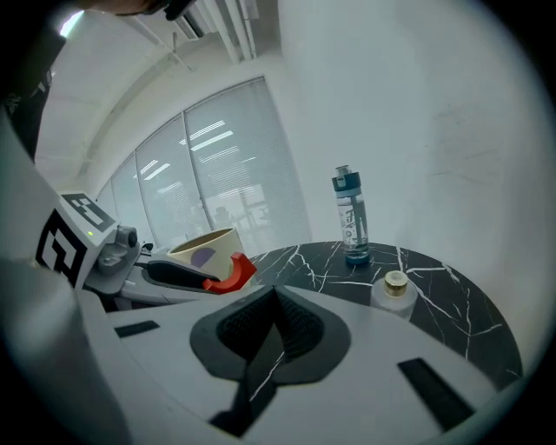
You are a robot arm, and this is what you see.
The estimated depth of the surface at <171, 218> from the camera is 1.453 m.
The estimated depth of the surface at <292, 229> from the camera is 1.357 m.
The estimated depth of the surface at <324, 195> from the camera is 1.222 m.
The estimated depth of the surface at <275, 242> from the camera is 1.404 m.
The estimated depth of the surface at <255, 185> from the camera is 1.292 m.
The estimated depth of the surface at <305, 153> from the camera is 1.148 m.
